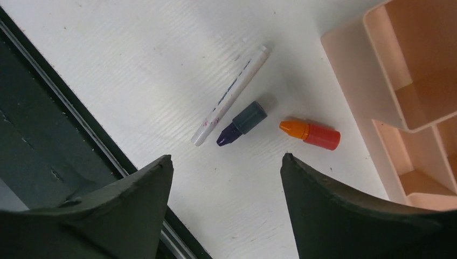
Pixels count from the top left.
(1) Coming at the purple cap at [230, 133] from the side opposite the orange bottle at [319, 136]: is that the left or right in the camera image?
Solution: left
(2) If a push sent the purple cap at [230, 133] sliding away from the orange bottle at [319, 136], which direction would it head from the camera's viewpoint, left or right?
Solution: left
